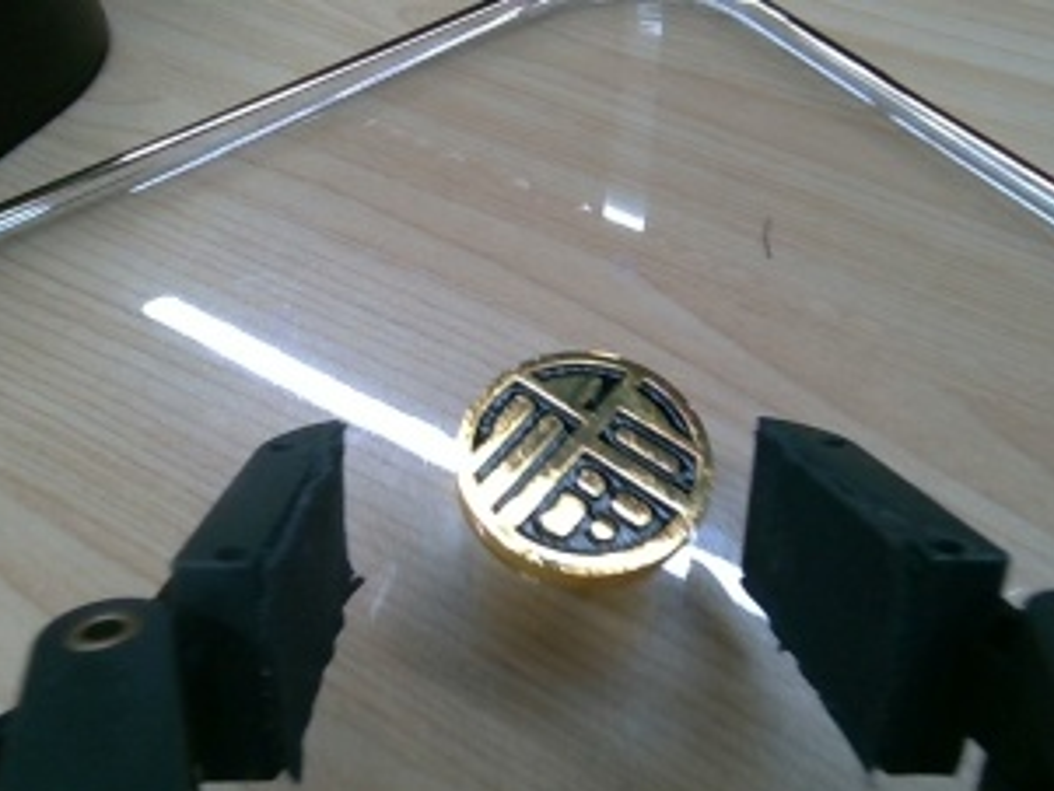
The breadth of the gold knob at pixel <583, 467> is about 28 mm.
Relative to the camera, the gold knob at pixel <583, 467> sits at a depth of 100 mm.
